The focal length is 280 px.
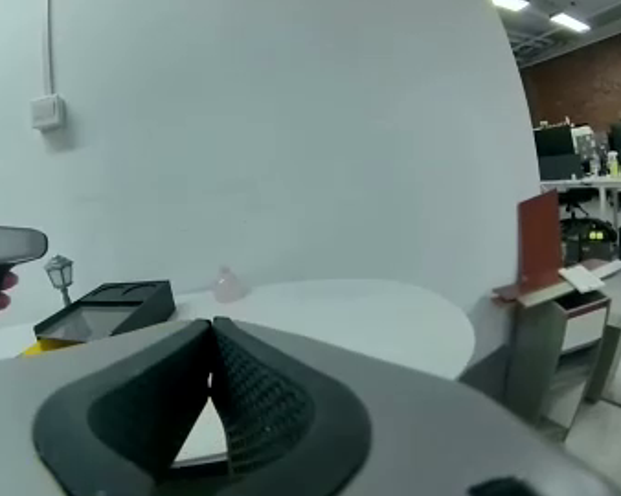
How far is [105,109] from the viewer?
541 millimetres

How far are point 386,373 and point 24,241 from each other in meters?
0.24

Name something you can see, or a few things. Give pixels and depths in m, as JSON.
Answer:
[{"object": "box", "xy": [111, 307], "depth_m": 0.498}]

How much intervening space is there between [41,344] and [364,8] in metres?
1.33

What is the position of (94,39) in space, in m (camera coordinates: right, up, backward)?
(-0.585, 0.588, -0.476)

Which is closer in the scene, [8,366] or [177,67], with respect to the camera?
[8,366]

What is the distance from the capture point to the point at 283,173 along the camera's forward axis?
77.1cm

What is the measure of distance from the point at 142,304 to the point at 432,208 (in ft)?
3.11

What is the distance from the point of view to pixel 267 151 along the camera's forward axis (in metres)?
0.74

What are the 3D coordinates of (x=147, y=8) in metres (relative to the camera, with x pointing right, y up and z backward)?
(-0.433, 0.698, -0.515)

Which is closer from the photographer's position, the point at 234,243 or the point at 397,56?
the point at 234,243

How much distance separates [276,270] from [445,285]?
0.67 m

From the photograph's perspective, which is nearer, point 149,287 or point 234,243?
point 149,287

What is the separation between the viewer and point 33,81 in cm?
42.8

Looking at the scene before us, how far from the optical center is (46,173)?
20.10 inches

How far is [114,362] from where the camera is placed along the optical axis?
67mm

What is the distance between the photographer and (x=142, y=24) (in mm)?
523

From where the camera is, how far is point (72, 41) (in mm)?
448
